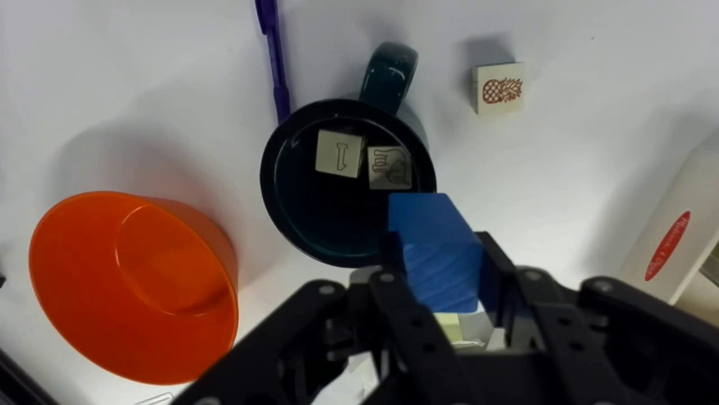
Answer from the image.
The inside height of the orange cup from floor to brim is 6.1 cm.
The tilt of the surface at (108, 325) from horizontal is 72°.
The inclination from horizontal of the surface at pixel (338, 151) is 6°.
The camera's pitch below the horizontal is 67°.
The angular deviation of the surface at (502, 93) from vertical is 88°.
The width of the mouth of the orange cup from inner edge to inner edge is 16.6 cm.
